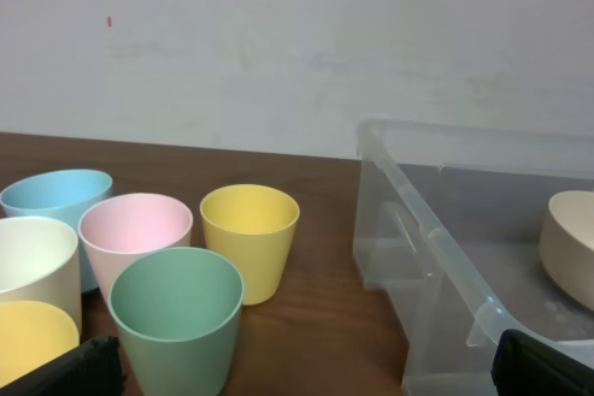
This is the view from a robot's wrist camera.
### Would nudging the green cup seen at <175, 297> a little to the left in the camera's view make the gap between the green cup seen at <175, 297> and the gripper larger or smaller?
larger

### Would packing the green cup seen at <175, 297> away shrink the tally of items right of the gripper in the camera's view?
no

